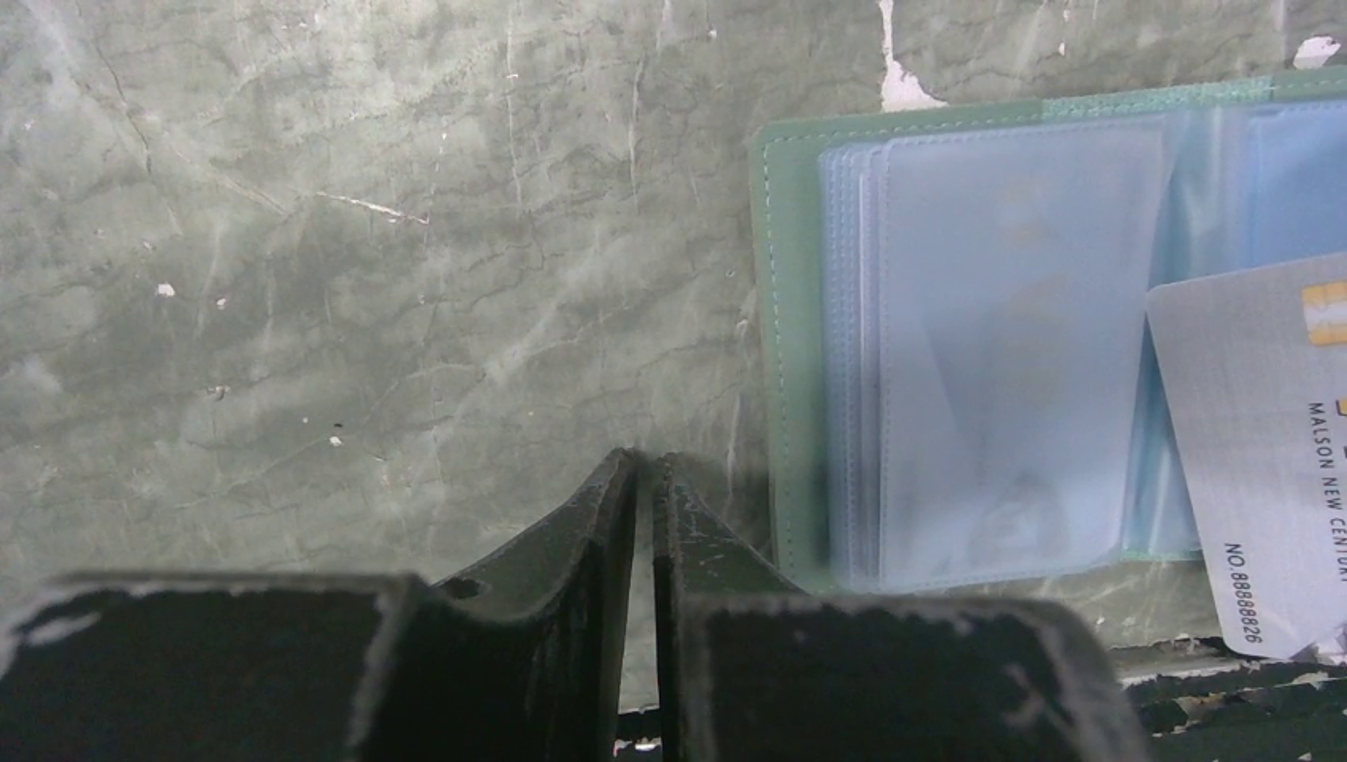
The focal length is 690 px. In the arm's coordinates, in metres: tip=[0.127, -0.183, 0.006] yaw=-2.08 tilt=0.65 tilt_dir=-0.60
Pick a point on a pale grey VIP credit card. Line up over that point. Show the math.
Pale grey VIP credit card: at (1246, 326)
Going straight down, the gripper lands at: (643, 461)
Gap right in the picture ~ 0.110 m
Gap up in the picture ~ 0.035 m
Picture right, in the arm's axes = (cos(yaw), sin(yaw)) = (cos(-2.08), sin(-2.08)) = (-0.487, -0.873)
Picture up, in the arm's axes = (-sin(yaw), cos(yaw)) = (0.873, -0.487)
Move = gap right * picture right + gap up * picture up = 0.110 * (-0.487, -0.873) + 0.035 * (0.873, -0.487) = (-0.023, -0.113) m
Target = tip + move = (0.127, -0.183) + (-0.023, -0.113) = (0.104, -0.296) m
Distance to move = sqrt((-0.023)**2 + (-0.113)**2) = 0.115 m
Lined up before the move (within 0.02 m)? 0.115 >= 0.02, so no
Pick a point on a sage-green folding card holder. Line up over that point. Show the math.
Sage-green folding card holder: at (1269, 118)
Going straight down, the gripper lands at: (643, 461)
Gap right in the picture ~ 0.117 m
Gap up in the picture ~ 0.072 m
Picture right, in the arm's axes = (cos(yaw), sin(yaw)) = (cos(-2.08), sin(-2.08)) = (-0.487, -0.873)
Picture up, in the arm's axes = (-sin(yaw), cos(yaw)) = (0.873, -0.487)
Move = gap right * picture right + gap up * picture up = 0.117 * (-0.487, -0.873) + 0.072 * (0.873, -0.487) = (0.006, -0.137) m
Target = tip + move = (0.127, -0.183) + (0.006, -0.137) = (0.133, -0.320) m
Distance to move = sqrt(0.006**2 + (-0.137)**2) = 0.137 m
Lined up before the move (within 0.02 m)? 0.137 >= 0.02, so no
